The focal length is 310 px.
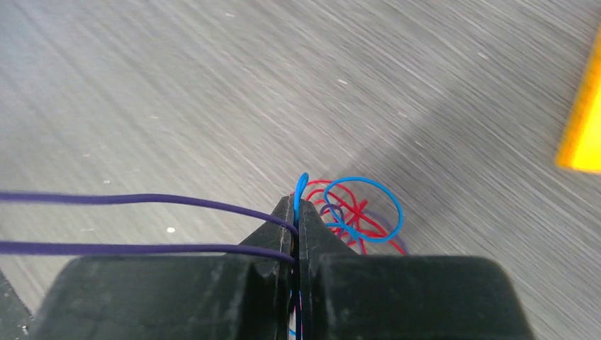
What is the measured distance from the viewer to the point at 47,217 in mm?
302

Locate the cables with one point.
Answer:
(142, 200)

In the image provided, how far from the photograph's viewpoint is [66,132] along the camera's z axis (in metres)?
0.291

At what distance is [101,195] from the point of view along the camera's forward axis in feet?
0.919

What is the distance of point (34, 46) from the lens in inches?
11.81

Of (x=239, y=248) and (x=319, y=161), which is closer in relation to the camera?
(x=239, y=248)

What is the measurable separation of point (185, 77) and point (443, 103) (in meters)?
0.196

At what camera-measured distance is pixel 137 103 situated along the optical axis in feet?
0.867

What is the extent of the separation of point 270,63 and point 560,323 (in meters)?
0.248

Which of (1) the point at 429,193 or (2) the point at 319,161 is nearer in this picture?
(1) the point at 429,193

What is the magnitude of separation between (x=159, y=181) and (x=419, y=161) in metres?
0.207

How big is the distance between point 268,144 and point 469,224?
0.478 feet

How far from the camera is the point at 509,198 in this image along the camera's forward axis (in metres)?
0.184

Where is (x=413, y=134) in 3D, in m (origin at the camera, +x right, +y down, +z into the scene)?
(0.072, -0.024, 0.199)

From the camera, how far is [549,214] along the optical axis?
0.583 feet

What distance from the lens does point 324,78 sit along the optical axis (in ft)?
0.706

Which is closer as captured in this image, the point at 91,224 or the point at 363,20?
the point at 363,20

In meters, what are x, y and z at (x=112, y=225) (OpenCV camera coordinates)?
(-0.173, 0.050, 0.277)
